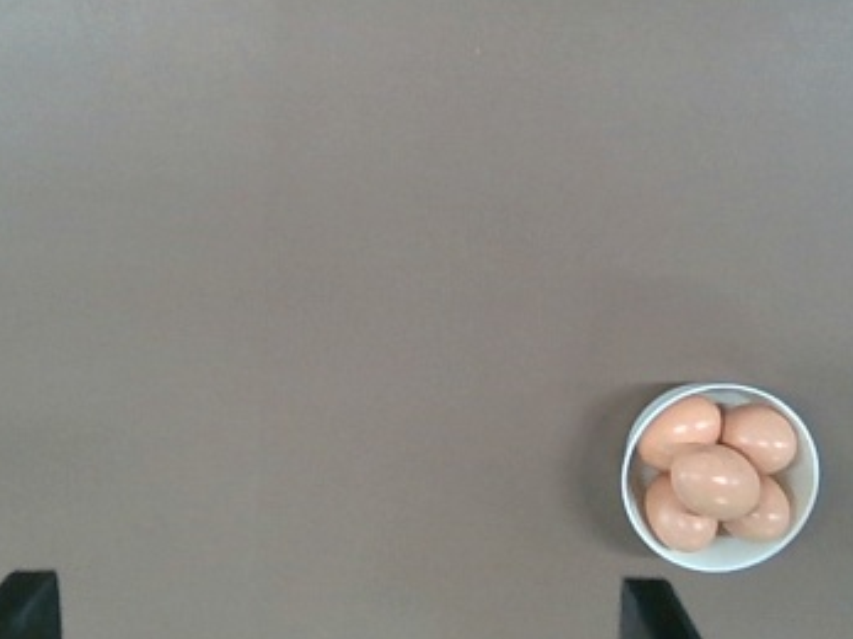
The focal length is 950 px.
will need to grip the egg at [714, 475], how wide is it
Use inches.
1.9 inches
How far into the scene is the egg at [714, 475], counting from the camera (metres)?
0.552 metres
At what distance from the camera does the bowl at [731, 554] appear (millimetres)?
587 millimetres
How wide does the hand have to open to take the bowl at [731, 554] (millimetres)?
118 millimetres
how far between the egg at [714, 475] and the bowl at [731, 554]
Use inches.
2.8 inches
